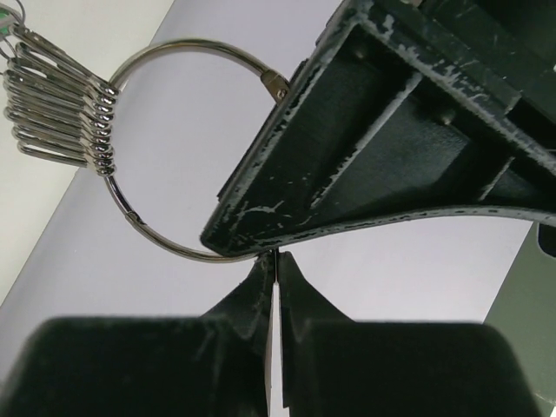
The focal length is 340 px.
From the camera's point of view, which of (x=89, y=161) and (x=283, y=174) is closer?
(x=283, y=174)

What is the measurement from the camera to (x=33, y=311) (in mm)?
689

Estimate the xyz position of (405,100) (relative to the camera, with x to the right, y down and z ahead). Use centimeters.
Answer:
(3.7, -3.3, 9.9)

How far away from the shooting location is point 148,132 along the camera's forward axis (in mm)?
705

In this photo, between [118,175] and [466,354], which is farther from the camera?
[118,175]

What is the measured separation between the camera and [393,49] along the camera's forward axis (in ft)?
0.281

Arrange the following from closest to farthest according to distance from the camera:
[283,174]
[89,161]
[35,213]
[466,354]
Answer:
[466,354], [283,174], [89,161], [35,213]

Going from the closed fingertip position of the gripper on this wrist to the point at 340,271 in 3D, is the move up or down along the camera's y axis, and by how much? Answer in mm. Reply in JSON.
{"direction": "down", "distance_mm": 112}

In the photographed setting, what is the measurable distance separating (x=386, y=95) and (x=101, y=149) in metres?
0.109

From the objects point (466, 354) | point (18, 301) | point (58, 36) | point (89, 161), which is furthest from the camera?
point (18, 301)

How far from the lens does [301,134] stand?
0.333 ft

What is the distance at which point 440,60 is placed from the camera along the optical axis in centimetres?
8.7

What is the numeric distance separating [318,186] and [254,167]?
0.069 ft

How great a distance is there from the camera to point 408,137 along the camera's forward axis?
10.4cm

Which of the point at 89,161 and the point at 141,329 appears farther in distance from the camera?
the point at 89,161

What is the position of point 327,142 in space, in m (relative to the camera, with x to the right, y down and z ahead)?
(0.015, -0.021, 0.103)

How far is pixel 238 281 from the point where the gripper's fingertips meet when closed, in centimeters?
59.7

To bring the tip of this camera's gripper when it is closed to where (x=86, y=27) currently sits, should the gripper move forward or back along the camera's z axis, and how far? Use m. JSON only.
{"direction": "forward", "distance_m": 0.358}

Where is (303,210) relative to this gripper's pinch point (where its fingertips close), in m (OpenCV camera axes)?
(0.009, -0.018, -0.038)

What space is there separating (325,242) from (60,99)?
0.630 m

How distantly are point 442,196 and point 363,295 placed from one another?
65.8 cm

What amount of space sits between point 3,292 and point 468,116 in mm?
817

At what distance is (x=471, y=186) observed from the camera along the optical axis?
109 mm

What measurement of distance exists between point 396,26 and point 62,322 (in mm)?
91

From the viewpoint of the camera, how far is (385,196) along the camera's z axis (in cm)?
11.1

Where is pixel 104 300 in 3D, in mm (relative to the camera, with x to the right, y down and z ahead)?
(-365, 187, 701)

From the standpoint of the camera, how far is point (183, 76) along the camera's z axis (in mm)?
709
